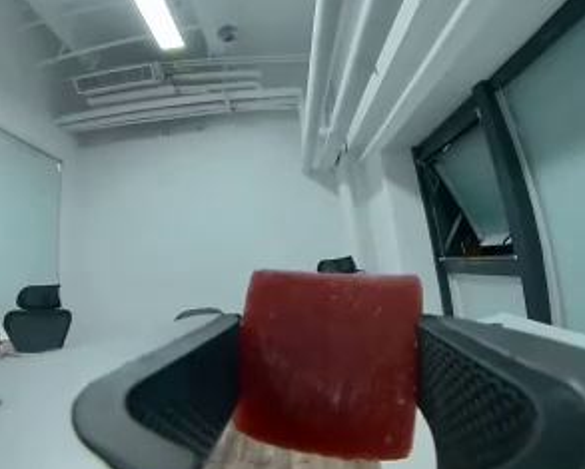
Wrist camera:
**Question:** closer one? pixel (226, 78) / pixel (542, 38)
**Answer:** pixel (542, 38)

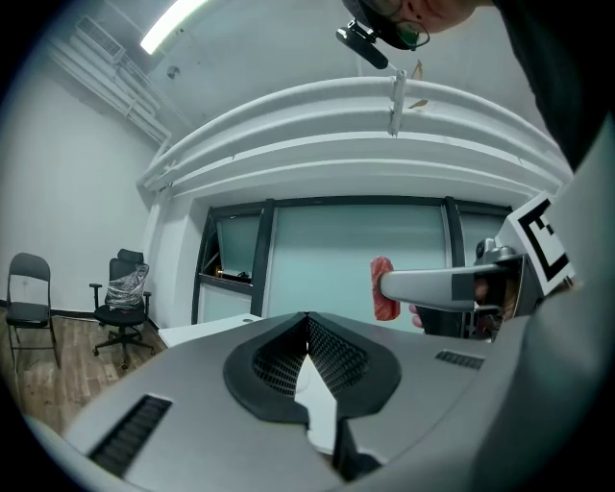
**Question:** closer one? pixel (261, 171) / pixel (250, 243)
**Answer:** pixel (261, 171)

